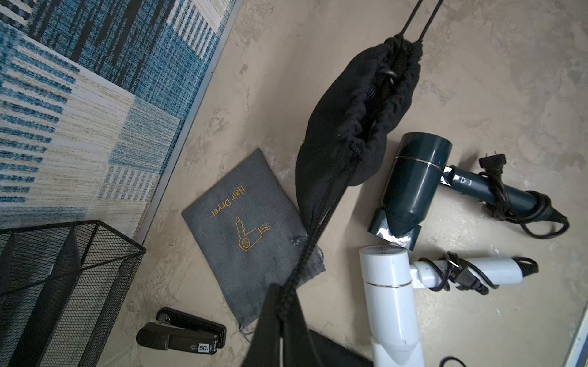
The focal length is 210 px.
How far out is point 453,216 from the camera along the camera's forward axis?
32.8cm

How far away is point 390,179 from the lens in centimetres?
31.9

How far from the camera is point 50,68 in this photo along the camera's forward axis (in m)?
0.28

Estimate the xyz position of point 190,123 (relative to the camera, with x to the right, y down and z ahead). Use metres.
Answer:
(-0.219, -0.120, 0.480)

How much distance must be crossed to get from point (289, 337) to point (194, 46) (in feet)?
1.77

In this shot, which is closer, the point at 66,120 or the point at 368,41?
the point at 66,120

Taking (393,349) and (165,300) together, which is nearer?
(393,349)

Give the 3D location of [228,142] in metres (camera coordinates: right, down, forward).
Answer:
(-0.118, -0.072, 0.441)

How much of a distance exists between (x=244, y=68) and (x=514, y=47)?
47.7cm

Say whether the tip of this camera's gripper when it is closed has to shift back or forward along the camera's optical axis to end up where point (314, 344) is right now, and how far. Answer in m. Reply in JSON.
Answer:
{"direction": "back", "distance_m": 0.028}

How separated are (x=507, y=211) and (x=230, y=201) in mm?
444

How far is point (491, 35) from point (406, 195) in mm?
308

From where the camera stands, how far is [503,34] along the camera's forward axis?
0.34 m

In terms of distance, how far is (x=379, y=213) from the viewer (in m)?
0.32

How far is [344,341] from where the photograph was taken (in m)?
0.34

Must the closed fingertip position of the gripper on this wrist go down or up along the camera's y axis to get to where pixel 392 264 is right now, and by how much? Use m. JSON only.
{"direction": "down", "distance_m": 0.061}

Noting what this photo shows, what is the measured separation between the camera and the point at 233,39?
0.47m

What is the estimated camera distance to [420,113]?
1.177 feet

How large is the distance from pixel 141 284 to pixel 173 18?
0.52m

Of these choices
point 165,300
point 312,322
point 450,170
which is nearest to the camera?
point 312,322

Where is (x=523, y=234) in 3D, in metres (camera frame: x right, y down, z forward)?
(0.354, 0.078, 0.304)

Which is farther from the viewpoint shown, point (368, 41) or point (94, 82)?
point (368, 41)

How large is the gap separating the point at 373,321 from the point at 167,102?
0.54 m

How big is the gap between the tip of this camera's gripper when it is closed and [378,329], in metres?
0.28

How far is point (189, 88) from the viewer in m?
0.48

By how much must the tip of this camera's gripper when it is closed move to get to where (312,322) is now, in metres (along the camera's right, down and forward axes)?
(0.010, -0.003, -0.024)

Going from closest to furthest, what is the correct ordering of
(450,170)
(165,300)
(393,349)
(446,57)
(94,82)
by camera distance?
(393,349), (450,170), (94,82), (446,57), (165,300)
